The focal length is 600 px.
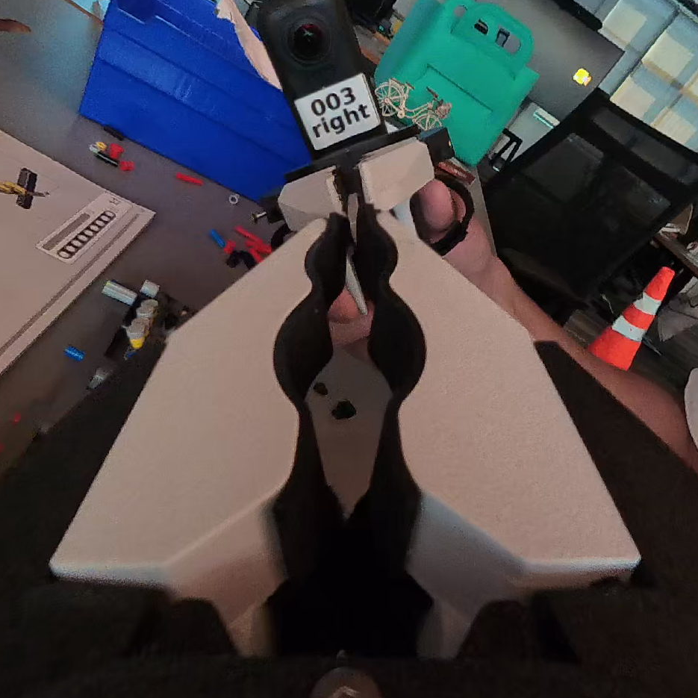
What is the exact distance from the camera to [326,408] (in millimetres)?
367

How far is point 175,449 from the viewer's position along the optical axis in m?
0.08

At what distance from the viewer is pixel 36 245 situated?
12.66 inches

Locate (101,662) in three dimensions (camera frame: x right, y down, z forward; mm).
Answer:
(-23, 29, 60)

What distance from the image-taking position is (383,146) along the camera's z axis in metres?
0.28

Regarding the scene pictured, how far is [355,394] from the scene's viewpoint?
15.59 inches

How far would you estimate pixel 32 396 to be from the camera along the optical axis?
0.835ft

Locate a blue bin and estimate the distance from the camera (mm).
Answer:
[181, 94], 463 mm

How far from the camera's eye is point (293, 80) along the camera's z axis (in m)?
0.29

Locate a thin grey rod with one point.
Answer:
(357, 284)

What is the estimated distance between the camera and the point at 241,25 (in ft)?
1.33
